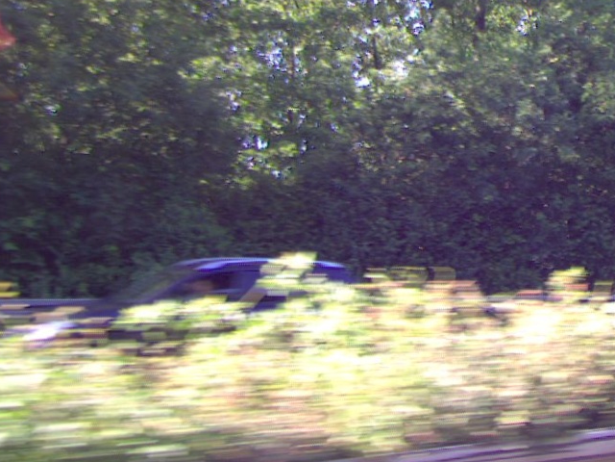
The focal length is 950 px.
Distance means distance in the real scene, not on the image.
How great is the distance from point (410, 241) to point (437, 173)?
1880 millimetres

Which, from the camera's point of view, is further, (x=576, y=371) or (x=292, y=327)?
(x=292, y=327)

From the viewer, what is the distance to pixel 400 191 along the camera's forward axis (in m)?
23.4

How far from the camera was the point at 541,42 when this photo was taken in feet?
84.3

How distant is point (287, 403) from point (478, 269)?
2051cm

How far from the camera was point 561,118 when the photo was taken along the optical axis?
23277 millimetres

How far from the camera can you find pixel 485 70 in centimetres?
2431

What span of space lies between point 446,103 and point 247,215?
559 cm

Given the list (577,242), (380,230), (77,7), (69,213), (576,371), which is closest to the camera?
(576,371)

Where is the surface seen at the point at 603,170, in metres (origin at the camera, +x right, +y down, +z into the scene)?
(7.76, -1.53, 23.92)

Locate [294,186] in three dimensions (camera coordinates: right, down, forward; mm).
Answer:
(-235, -1016, 22796)

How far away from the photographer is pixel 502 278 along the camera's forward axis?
930 inches

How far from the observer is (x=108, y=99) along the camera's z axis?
20.3 metres

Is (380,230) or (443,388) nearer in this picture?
(443,388)

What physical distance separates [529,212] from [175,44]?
956cm

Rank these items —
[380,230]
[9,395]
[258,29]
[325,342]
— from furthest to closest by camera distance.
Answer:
[258,29], [380,230], [325,342], [9,395]

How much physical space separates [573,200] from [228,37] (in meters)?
12.1

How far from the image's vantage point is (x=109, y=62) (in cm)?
2281

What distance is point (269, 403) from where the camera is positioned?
3850 millimetres

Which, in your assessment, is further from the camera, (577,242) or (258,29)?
(258,29)

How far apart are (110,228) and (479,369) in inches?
688

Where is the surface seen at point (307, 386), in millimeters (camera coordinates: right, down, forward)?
(14, 580, 3725)

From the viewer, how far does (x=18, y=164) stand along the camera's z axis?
789 inches
